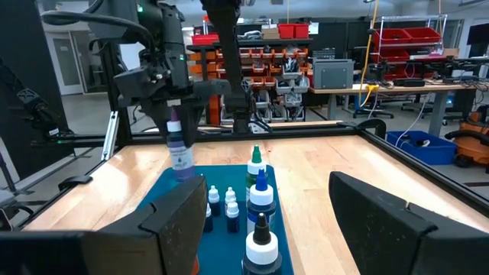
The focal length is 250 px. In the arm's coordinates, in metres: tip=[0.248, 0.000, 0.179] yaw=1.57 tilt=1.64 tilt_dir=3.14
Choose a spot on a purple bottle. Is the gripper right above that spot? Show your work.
Purple bottle: pixel (177, 149)
Going straight down, the gripper lands: below the picture
Gap right in the picture ≈ -0.117 m
Gap up in the picture ≈ 0.259 m
Picture right, in the arm's axes = (cos(yaw), sin(yaw)) = (cos(1.57), sin(1.57)) = (0.001, 1.000)
Picture up, in the arm's axes = (-sin(yaw), cos(yaw)) = (-1.000, 0.001)
Move = gap right × picture right + gap up × picture up = -0.117 × (0.001, 1.000) + 0.259 × (-1.000, 0.001) = (-0.259, -0.117) m
Goal = tip + move = (0.248, 0.000) + (-0.259, -0.117) = (-0.011, -0.117) m
Length of the move = √((-0.259)² + (-0.117)²) = 0.284 m
Lined up (within 0.02 m)? 0.284 ≥ 0.02, so no
